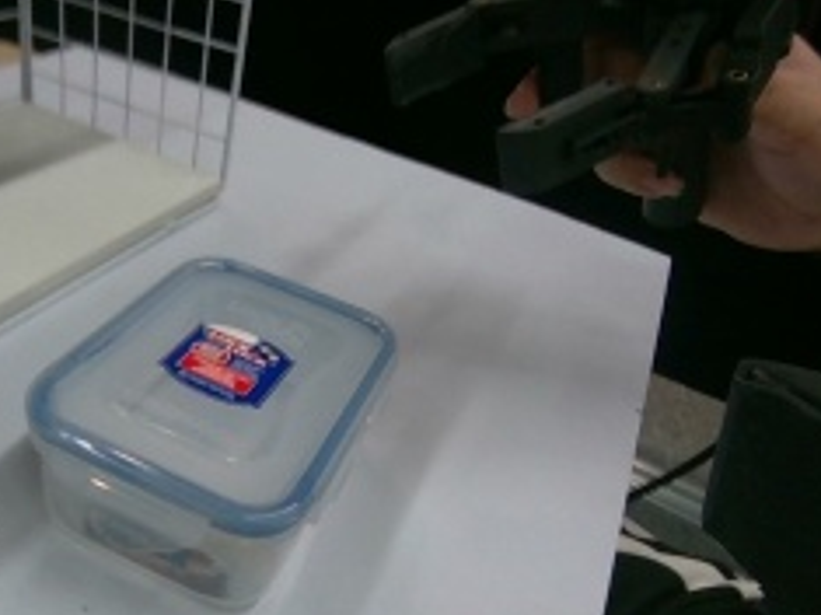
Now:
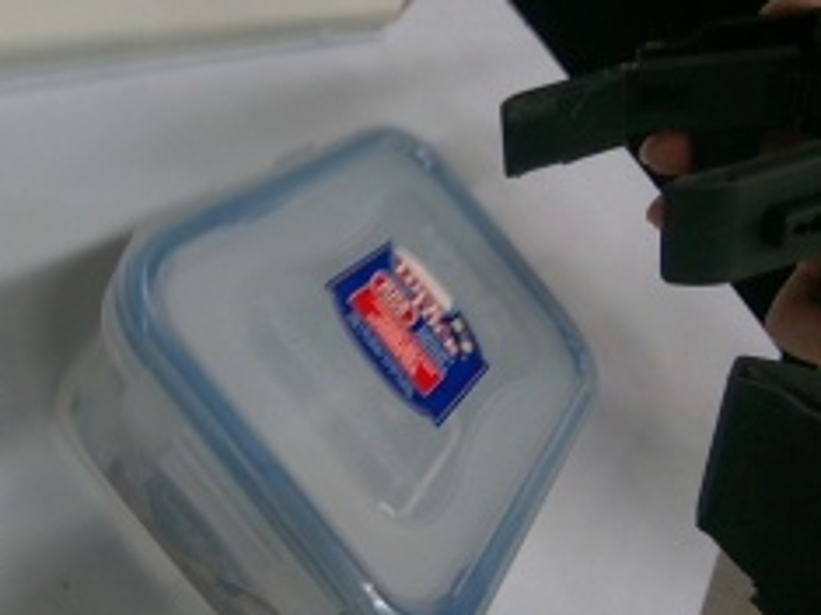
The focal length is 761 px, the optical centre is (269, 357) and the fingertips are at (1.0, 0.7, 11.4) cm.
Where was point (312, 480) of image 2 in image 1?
[174, 463]
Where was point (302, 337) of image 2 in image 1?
[148, 396]
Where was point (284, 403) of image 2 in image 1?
[146, 433]
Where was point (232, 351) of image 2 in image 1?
[104, 418]
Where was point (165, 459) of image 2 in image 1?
[95, 495]
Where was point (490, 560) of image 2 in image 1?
[322, 464]
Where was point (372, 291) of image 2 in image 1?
[193, 354]
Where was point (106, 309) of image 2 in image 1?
[28, 429]
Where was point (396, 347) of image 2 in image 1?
[217, 377]
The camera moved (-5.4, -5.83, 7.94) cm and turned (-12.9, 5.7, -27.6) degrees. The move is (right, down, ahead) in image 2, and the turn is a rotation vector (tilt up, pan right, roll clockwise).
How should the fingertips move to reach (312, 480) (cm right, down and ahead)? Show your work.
In image 1: (174, 463)
Lens distortion: small
With the camera's turn undone = (174, 463) rotated by (12.9, -5.7, 27.6) degrees = (100, 222)
Disparity in y = 222 − 480 = -258 px
Pixels from centre = 222 − 357 = -135 px
Depth = (focal length × move down − pixels from centre × move ahead) ÷ disparity = (761 × (-5.83) − (-135) × 7.94) ÷ (-258) = (-4436.63 − (-1071.9)) ÷ (-258) = -3364.73 ÷ (-258) = 13.0 cm
Right of the camera = (x − centre x) × depth ÷ focal length = (312 − 269) × 13.0 ÷ 761 = 0.7 cm
Down from the camera = (y − centre y) × depth ÷ focal length = (480 − 357) × 13.0 ÷ 761 = 2.1 cm
Offset = (right, down, depth) − fingertips = (0.7, 2.1, 13.0) − (1.0, 0.7, 11.4) = (-0.3, 1.4, 1.6) cm
Would closing now pinch that exact spot? no
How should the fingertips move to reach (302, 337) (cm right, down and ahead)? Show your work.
In image 1: (148, 396)
Lens distortion: small
With the camera's turn undone = (148, 396) rotated by (12.9, -5.7, 27.6) degrees = (105, 146)
Disparity in x = 105 − 302 = -197 px
Pixels from centre = 105 − 269 = -164 px
Depth = (focal length × move right − pixels from centre × move ahead) ÷ disparity = (761 × (-5.4) − (-164) × 7.94) ÷ (-197) = (-4109.4 − (-1302.16)) ÷ (-197) = -2807.24 ÷ (-197) = 14.2 cm
Right of the camera = (x − centre x) × depth ÷ focal length = (302 − 269) × 14.2 ÷ 761 = 0.6 cm
Down from the camera = (y − centre y) × depth ÷ focal length = (337 − 357) × 14.2 ÷ 761 = -0.4 cm
Offset = (right, down, depth) − fingertips = (0.6, -0.4, 14.2) − (1.0, 0.7, 11.4) = (-0.4, -1.1, 2.8) cm
Would closing now pinch that exact spot? no
